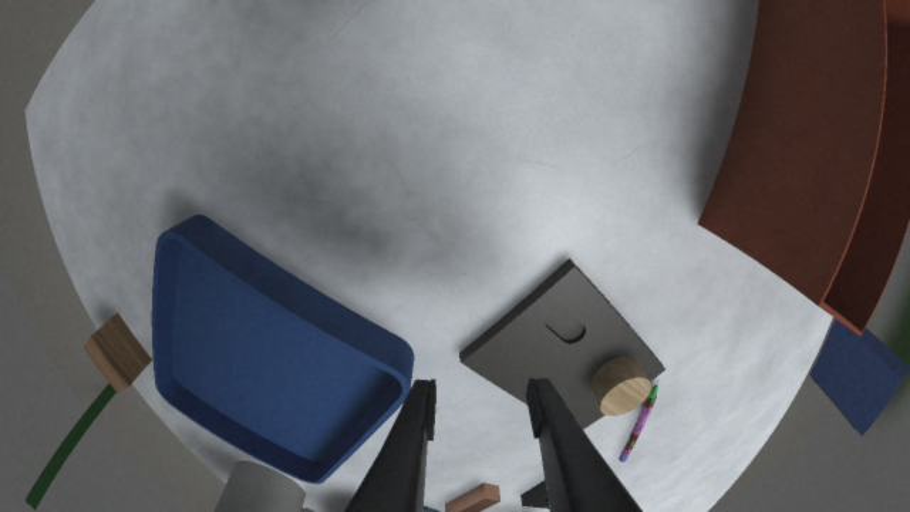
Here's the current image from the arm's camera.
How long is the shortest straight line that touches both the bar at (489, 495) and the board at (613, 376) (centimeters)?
10.4
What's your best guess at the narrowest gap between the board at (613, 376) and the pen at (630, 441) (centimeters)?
1.1
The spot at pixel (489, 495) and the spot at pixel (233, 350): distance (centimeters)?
23.8
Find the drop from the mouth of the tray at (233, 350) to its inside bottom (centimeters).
2.1
